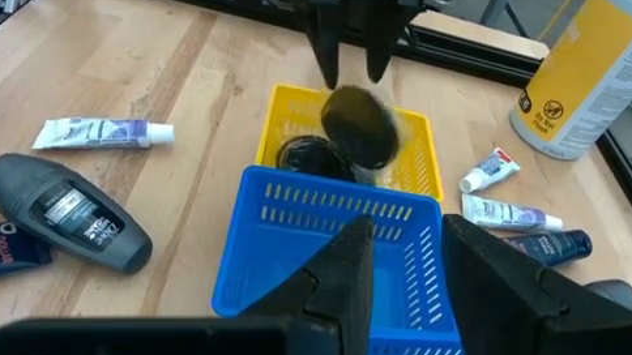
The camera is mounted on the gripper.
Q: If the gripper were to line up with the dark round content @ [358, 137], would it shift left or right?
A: Left.
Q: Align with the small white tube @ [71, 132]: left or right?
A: Left.
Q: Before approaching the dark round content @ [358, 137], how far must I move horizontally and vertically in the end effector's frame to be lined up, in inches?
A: Left: 0.6 in / down: 1.7 in.
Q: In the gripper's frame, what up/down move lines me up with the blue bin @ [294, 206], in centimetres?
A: Down: 9.5 cm.
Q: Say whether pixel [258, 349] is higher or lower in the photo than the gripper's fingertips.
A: Lower.
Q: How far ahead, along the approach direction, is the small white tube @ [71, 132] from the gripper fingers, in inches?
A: About 9.1 in.
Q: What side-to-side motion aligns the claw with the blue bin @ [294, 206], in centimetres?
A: Left: 6.6 cm.
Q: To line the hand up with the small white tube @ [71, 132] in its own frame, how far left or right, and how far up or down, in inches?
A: Left: 9.9 in / down: 1.7 in.
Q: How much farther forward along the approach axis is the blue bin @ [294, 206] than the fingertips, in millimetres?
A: About 199 mm.
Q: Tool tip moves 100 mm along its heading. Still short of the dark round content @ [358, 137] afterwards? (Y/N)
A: Y.
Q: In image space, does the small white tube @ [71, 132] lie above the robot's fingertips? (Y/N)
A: Y.
